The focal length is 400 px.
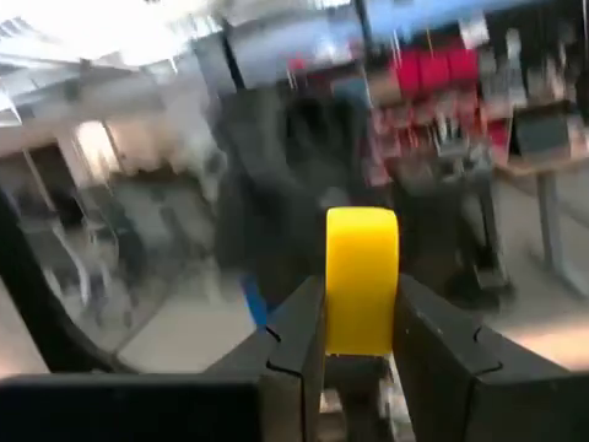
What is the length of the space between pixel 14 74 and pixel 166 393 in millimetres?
5602

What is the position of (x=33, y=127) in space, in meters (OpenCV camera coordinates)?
(-2.893, -1.044, 4.545)

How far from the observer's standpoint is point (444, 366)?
6.6 centimetres

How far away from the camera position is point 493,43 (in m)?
4.037

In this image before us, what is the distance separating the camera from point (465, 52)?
5.996 feet

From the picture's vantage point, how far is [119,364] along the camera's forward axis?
1.718 ft

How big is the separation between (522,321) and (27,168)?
4864 millimetres

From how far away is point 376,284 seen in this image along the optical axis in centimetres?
9.6

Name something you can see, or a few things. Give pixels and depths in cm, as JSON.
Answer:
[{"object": "yellow tape roll", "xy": [361, 281], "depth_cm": 9.7}]

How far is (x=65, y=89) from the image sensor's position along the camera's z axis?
4491 mm

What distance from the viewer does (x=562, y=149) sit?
5.808 feet

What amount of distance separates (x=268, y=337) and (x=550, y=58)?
4.933 metres

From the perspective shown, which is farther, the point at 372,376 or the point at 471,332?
the point at 372,376

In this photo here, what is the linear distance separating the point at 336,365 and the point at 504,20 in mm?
4681

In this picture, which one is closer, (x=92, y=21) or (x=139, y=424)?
(x=139, y=424)

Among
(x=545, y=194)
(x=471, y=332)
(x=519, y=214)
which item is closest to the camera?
(x=471, y=332)

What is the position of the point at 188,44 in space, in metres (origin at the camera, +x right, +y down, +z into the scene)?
(-1.136, -1.894, 4.321)

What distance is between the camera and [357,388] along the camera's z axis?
469 millimetres
